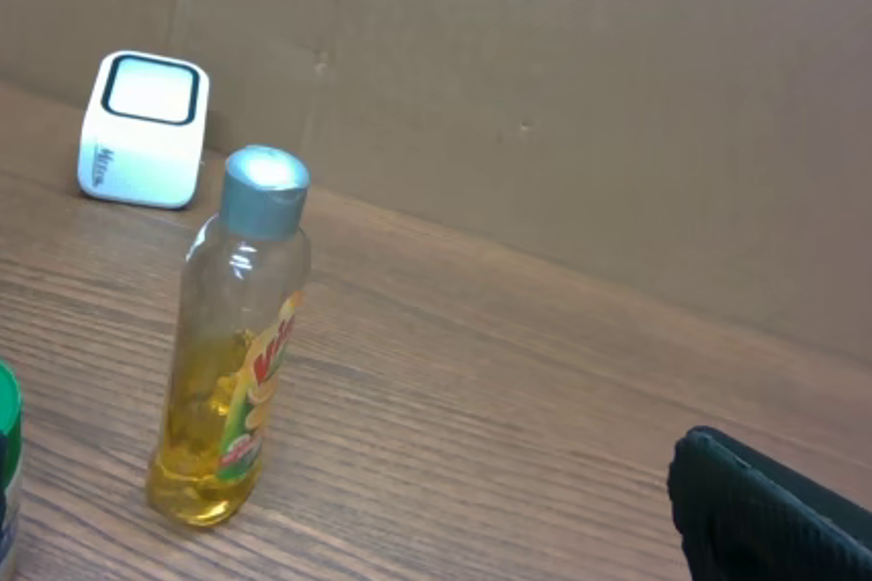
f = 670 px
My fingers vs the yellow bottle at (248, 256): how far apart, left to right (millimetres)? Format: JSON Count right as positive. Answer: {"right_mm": -39}
